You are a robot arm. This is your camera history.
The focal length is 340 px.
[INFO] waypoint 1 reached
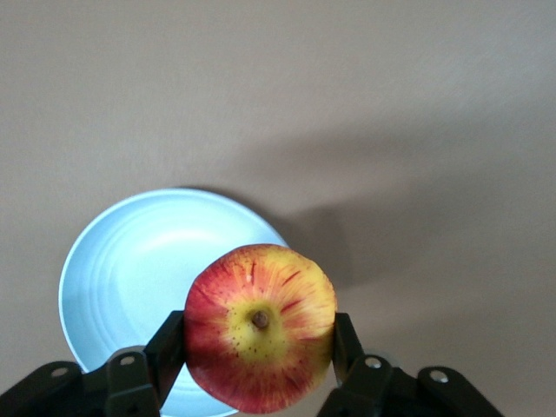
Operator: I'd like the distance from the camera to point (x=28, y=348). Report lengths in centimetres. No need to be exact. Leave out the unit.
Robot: 30
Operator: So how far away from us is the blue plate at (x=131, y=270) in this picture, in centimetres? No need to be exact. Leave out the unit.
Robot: 28
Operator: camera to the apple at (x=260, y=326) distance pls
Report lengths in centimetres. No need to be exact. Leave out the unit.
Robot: 14
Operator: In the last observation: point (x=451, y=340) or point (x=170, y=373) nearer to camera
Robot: point (x=170, y=373)
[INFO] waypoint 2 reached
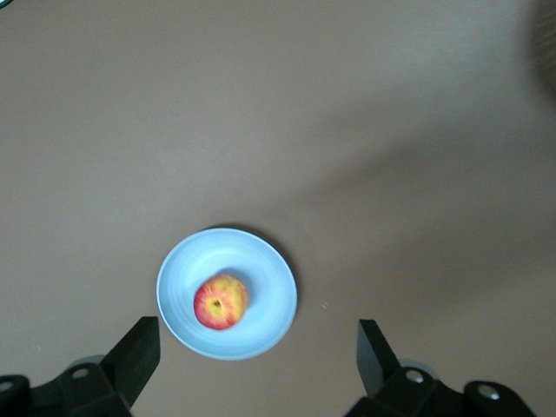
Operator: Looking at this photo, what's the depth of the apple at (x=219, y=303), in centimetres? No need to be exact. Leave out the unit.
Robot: 44
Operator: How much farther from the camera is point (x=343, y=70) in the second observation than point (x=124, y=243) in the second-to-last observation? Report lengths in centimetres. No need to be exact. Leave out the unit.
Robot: 16
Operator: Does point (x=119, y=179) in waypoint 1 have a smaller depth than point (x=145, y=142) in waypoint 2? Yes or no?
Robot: yes
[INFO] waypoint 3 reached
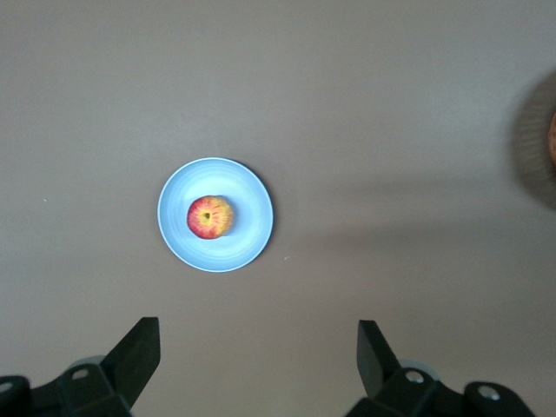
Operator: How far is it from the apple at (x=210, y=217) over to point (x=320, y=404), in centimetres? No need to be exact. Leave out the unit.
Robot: 43
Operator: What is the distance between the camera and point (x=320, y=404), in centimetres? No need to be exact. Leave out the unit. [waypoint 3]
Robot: 65
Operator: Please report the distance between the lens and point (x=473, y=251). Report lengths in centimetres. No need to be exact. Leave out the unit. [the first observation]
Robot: 28
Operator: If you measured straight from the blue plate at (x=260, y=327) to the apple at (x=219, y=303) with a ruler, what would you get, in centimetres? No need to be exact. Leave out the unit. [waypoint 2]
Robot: 10
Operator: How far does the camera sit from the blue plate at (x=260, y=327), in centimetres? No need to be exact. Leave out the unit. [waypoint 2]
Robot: 50
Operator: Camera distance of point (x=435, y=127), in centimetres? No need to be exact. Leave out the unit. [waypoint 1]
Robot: 27
